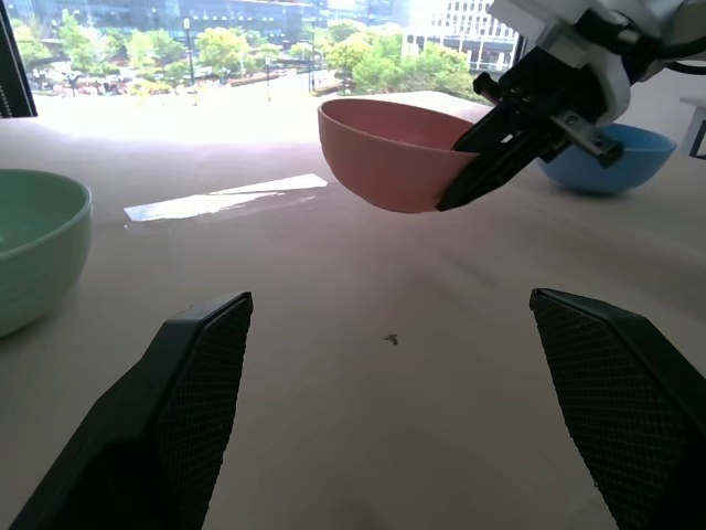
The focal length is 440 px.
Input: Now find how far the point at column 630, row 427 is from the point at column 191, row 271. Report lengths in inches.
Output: 10.0 in
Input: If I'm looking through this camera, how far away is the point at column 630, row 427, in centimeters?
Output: 6.9 cm
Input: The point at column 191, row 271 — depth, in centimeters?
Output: 27.4 cm
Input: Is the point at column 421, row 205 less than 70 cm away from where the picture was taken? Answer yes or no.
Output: yes
